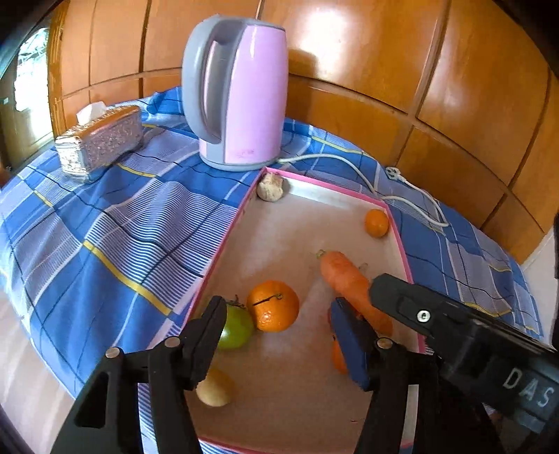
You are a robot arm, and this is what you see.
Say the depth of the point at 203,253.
7.9 in

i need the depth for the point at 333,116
16.2 in

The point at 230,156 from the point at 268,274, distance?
7.7 in

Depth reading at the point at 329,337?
6.5 in

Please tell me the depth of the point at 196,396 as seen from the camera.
4.4 in

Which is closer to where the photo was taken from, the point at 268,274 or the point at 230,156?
The point at 268,274

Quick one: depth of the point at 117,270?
6.5 in

